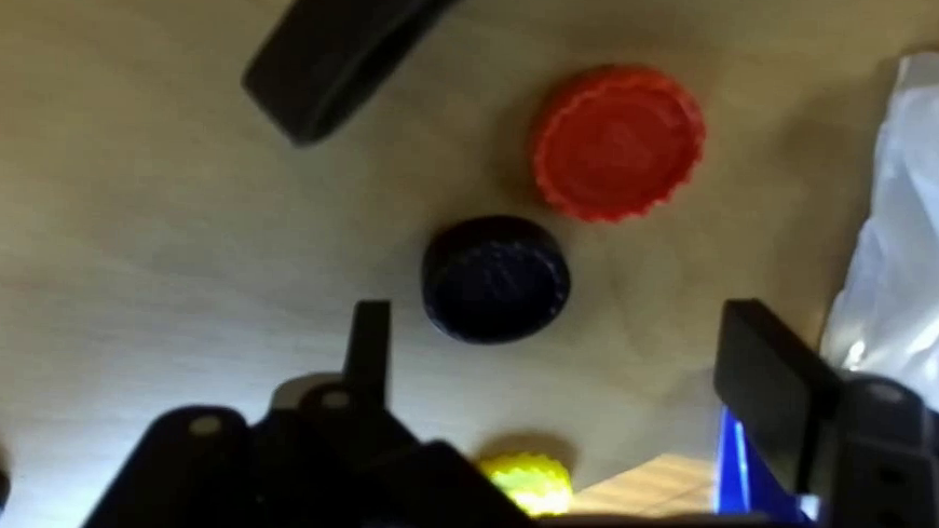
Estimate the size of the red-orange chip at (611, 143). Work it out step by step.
Real size ≈ 3.3 cm
Opposite edges: (528, 143), (703, 143)
Apparent size = 703 − 528 = 175 px
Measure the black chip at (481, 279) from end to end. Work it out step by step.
Real size ≈ 3.0 cm
Opposite edges: (422, 279), (570, 279)
Apparent size = 570 − 422 = 148 px
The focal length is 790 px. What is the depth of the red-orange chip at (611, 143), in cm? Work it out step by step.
Distance = focal length × real size / apparent size = 790 × 3.3 / 175 = 14.9 cm
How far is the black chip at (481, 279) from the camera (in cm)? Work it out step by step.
Distance = focal length × real size / apparent size = 790 × 3.0 / 148 = 16.0 cm
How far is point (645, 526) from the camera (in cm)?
9.6
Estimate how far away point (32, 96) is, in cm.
13.6
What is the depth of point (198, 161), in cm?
14.7
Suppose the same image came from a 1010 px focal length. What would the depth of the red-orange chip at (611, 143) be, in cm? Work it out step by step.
Distance = focal length × real size / apparent size = 1010 × 3.3 / 175 = 19.0 cm
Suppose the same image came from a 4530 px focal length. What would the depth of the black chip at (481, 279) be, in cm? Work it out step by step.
Distance = focal length × real size / apparent size = 4530 × 3.0 / 148 = 91.8 cm
